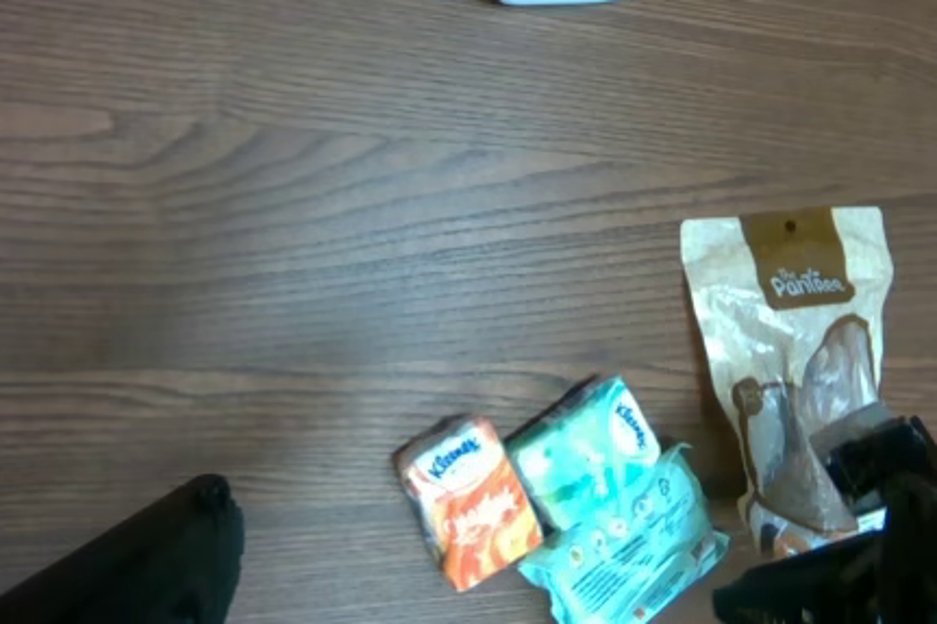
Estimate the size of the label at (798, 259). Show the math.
Real size ≈ 6.3 cm
Edge pixels: (786, 213), (810, 305)
Size in pixels = √((810 − 786)² + (305 − 213)²) = 95 px
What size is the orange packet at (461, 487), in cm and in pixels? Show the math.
Real size ≈ 7.9 cm
Edge pixels: (433, 428), (499, 567)
Size in pixels = √((499 − 433)² + (567 − 428)²) = 154 px
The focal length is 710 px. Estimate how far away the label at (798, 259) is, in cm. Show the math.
Distance from the camera = focal length × real size / size in pixels = 710 × 6.3 / 95 = 47.1 cm
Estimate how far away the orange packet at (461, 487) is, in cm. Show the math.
Distance from the camera = focal length × real size / size in pixels = 710 × 7.9 / 154 = 36.4 cm
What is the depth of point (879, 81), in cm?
50.9
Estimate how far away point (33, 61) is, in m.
0.328
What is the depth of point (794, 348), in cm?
43.8
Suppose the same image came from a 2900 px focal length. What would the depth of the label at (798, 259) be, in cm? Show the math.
Distance from the camera = focal length × real size / size in pixels = 2900 × 6.3 / 95 = 192.3 cm
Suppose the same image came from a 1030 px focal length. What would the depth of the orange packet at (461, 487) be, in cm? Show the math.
Distance from the camera = focal length × real size / size in pixels = 1030 × 7.9 / 154 = 52.8 cm
